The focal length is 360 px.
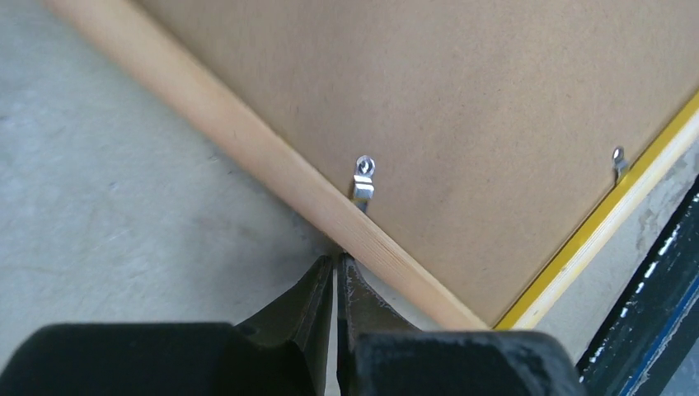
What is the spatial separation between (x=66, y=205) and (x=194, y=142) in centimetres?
4.4

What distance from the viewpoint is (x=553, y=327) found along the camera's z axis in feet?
0.745

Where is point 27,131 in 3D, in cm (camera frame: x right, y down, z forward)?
(-9.5, -2.0, 10.2)

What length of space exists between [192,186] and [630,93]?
21.5 centimetres

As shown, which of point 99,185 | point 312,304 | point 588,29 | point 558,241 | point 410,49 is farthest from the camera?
point 558,241

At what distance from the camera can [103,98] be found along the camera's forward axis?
106 mm

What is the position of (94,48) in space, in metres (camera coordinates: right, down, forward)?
(-0.076, -0.044, 0.101)

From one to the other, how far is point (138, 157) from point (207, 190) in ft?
0.076

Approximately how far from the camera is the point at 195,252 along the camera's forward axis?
0.425 ft

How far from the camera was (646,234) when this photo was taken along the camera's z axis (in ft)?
0.774

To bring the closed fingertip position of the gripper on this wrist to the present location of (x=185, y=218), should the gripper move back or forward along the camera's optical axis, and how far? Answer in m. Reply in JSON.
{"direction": "back", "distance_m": 0.023}

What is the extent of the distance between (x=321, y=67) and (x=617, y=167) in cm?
17.9

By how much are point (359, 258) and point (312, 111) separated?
6.5cm

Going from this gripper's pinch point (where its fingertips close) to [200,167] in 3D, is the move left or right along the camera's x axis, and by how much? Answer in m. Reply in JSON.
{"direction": "left", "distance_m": 0.045}

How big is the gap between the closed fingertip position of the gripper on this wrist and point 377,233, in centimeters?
2.1

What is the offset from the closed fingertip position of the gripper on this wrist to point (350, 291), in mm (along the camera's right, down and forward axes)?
(7, 0, -50)

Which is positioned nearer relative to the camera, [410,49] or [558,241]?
[410,49]

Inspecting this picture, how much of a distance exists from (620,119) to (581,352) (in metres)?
0.165

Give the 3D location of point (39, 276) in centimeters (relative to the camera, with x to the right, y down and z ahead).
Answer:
(-10.2, 2.4, 11.4)

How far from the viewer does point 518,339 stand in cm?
3.2

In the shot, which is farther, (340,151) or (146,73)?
(340,151)

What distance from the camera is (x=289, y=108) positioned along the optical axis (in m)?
0.125

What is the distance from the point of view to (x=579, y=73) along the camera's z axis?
166 mm

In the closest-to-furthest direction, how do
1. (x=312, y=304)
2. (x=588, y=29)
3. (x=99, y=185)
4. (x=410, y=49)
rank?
(x=312, y=304), (x=99, y=185), (x=410, y=49), (x=588, y=29)

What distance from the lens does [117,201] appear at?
0.116 m

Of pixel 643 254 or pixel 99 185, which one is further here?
pixel 643 254

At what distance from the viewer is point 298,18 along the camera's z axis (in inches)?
4.57
